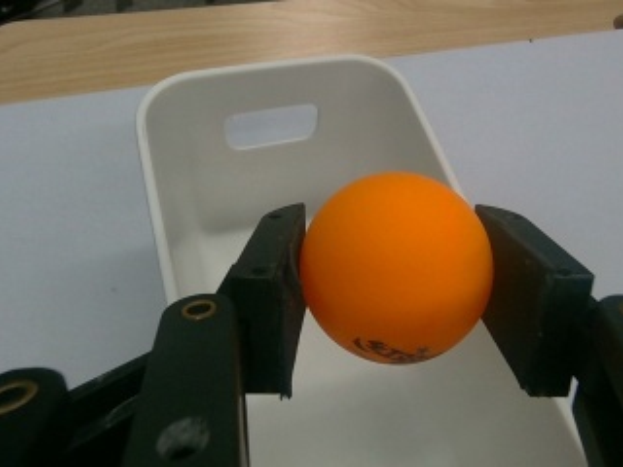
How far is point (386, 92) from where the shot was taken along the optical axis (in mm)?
171

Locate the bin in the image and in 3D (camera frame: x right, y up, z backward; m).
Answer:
(189, 166), at (-0.052, 0.029, -0.189)

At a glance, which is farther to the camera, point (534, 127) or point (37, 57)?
point (37, 57)

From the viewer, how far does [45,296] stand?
0.22 meters

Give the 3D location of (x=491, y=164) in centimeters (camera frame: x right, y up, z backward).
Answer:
(11.9, 4.6, -27.1)

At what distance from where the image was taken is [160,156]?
0.523 feet

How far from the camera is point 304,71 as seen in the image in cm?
16.6

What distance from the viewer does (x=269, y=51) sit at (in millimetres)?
336

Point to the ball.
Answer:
(398,267)

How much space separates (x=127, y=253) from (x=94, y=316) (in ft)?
0.12

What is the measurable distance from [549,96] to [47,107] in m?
0.34

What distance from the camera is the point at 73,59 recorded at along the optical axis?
317mm

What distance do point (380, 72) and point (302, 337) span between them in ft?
0.43

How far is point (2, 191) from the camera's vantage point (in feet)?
0.81

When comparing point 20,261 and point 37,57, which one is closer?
point 20,261

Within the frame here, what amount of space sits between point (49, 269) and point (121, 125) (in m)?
0.10

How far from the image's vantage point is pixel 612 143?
0.937ft

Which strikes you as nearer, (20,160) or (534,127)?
(20,160)

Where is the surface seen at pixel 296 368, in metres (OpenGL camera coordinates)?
(-0.007, -0.066, -0.208)
